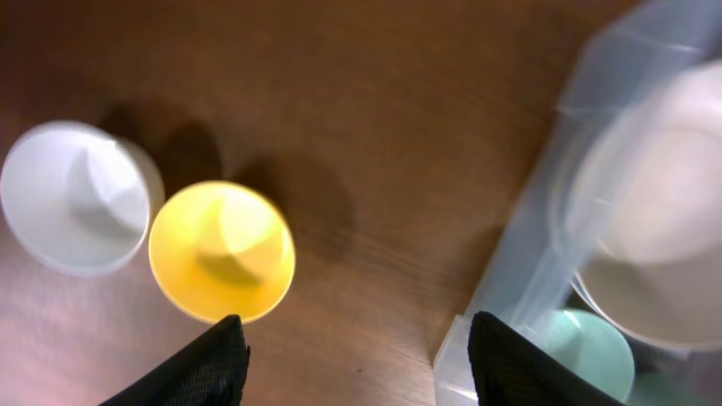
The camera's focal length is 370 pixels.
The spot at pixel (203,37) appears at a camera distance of 30.5 centimeters.
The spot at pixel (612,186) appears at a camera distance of 28.9 centimeters.
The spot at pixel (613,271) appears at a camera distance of 30.4 centimeters.
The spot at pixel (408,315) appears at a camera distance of 35.1 centimeters.
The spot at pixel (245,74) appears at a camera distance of 31.0 centimeters.
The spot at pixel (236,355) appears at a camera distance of 8.8 centimeters.
